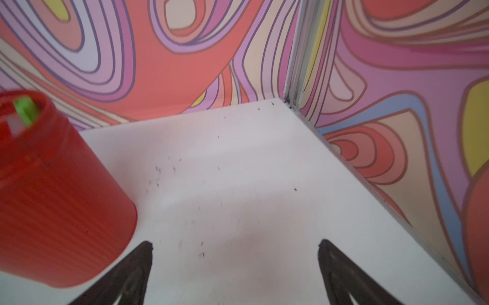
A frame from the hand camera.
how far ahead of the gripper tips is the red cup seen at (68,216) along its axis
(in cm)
3.8 cm

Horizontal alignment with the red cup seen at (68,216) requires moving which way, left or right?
left

